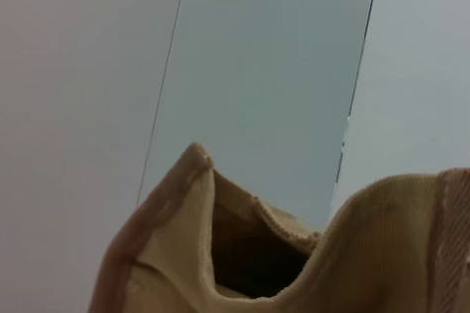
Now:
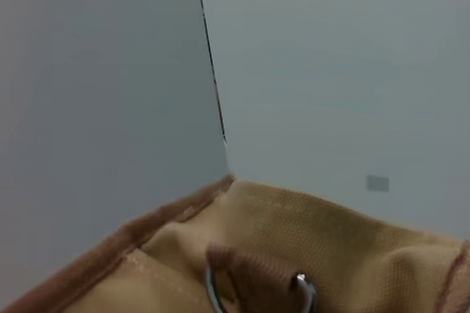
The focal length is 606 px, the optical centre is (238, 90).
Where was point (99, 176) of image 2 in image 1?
[256, 46]
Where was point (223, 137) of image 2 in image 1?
[359, 54]
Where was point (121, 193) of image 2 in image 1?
[267, 67]
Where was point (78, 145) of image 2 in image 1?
[251, 14]
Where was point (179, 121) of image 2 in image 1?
[330, 25]
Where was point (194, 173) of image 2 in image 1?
[325, 75]
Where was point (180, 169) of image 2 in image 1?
[316, 67]
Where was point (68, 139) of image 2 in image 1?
[245, 6]
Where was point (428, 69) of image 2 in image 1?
out of view
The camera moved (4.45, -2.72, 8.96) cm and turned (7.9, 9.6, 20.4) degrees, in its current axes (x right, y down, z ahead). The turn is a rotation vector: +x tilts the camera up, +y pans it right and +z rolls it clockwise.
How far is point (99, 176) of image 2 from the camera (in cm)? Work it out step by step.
Match in image 1: (256, 46)
Lens distortion: small
With the camera's turn undone = (256, 46) rotated by (-7.9, -9.6, -20.4) degrees = (154, 143)
Disparity in x = 154 - 99 = 55 px
Pixels from centre = 154 - 238 = -84 px
Depth = (focal length * move right - pixels from centre * move ahead) / disparity = (606 * 4.45 - (-84) * 8.96) / 55 = (2696.7 - (-752.64)) / 55 = 3449.34 / 55 = 62.7 cm
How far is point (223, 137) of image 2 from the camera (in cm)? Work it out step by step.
Match in image 1: (359, 54)
Lens distortion: small
With the camera's turn undone = (359, 54) rotated by (-7.9, -9.6, -20.4) degrees = (253, 115)
Disparity in x = 253 - 223 = 30 px
Pixels from centre = 253 - 238 = 15 px
Depth = (focal length * move right - pixels from centre * move ahead) / disparity = (606 * 4.45 - 15 * 8.96) / 30 = (2696.7 - 134.4) / 30 = 2562.3 / 30 = 85.4 cm
